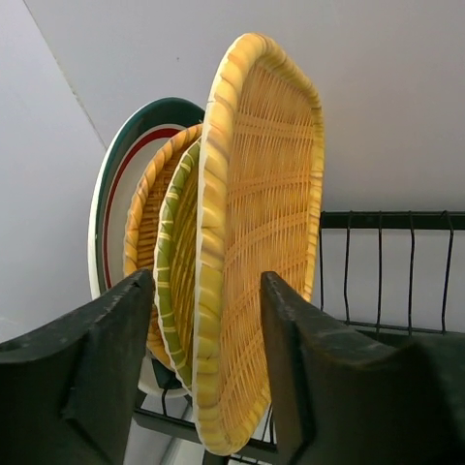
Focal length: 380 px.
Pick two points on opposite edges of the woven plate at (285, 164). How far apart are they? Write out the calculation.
Actual size ≈ 18.8 cm
Edge pixels: (248, 439), (266, 37)
Size in the image = √((266 - 248)² + (439 - 37)²) = 402 px
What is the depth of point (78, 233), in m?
0.344
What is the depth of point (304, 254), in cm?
29.9
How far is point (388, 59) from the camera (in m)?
0.237
